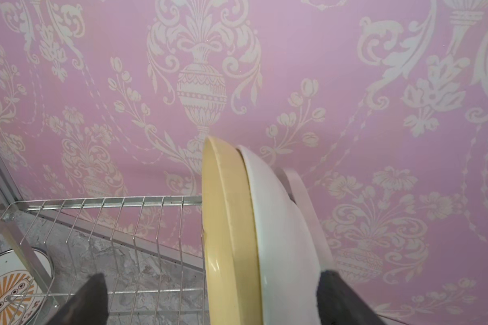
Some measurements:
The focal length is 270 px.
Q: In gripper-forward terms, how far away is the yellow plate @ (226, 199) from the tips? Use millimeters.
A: 43 millimeters
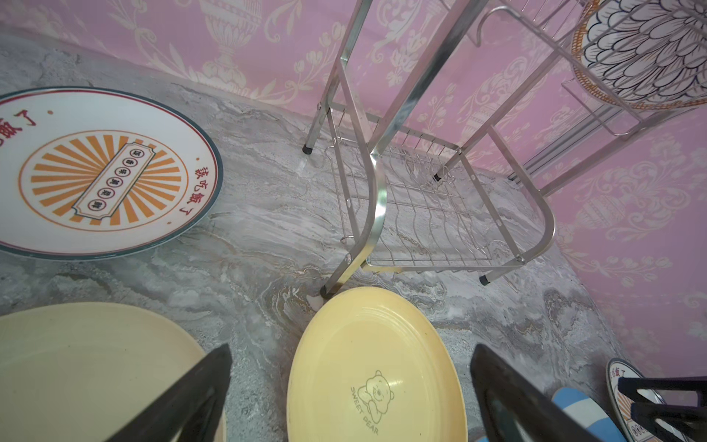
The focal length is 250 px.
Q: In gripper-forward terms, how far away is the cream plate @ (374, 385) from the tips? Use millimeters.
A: 100 millimeters
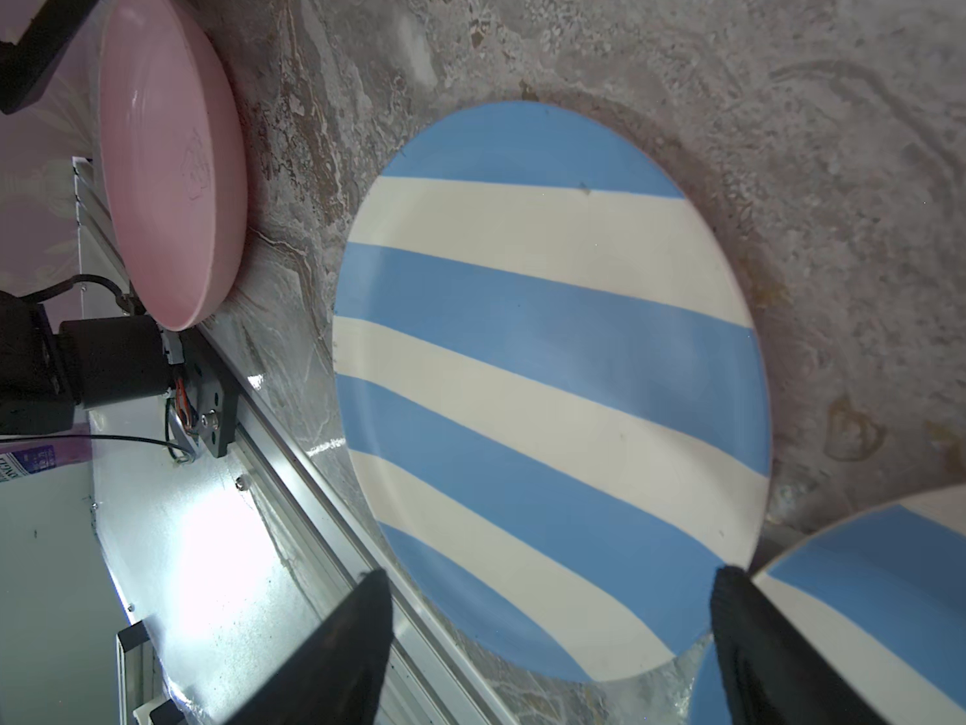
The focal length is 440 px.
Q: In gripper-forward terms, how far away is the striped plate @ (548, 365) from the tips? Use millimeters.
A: 82 millimeters
